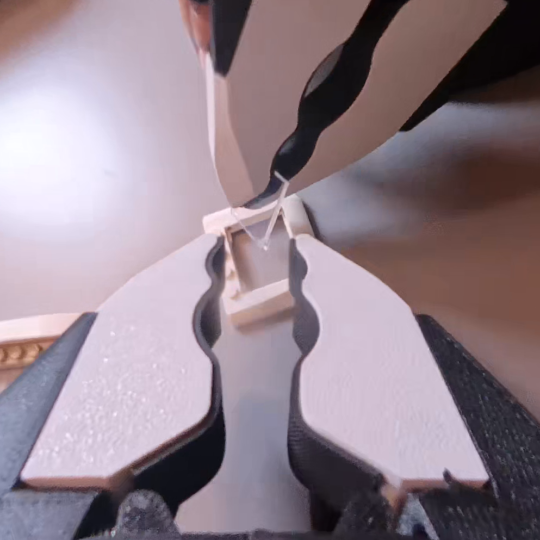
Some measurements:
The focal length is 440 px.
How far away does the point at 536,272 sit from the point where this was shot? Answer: 0.150 m
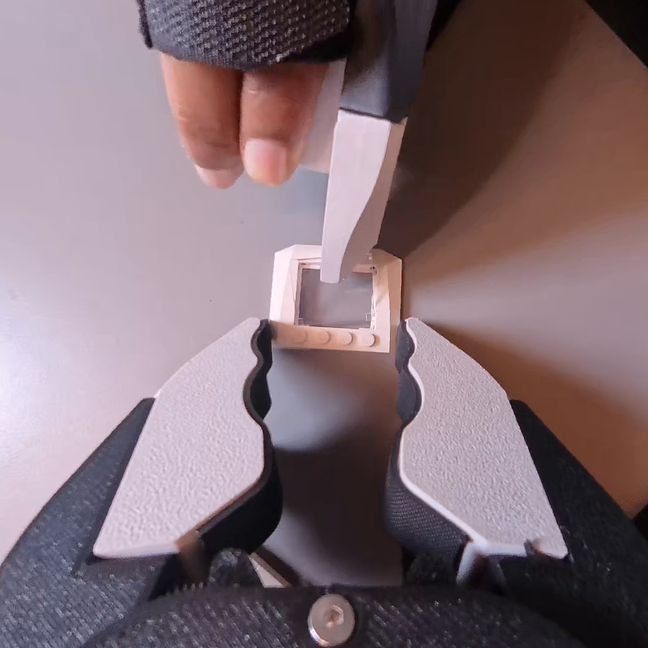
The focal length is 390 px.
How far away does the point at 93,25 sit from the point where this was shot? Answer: 0.178 m
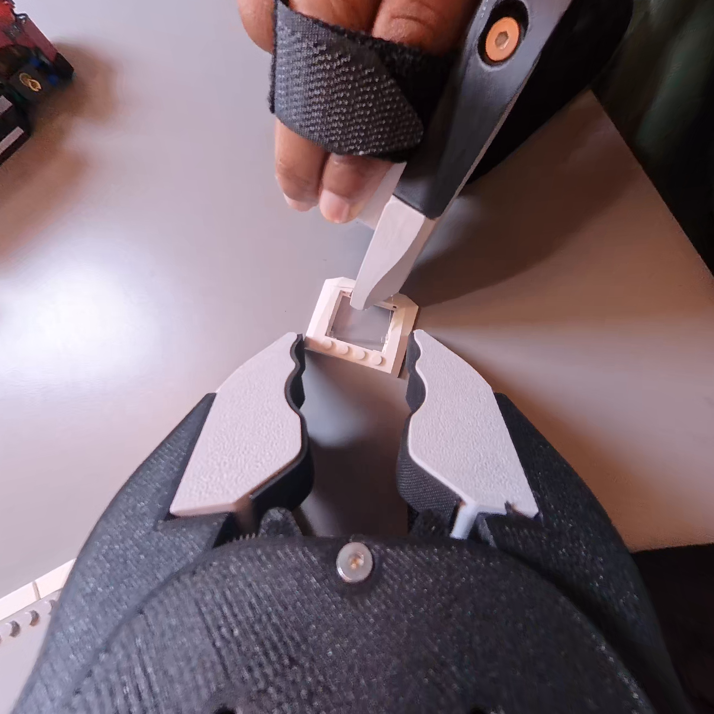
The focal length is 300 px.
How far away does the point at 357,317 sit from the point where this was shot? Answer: 0.149 m
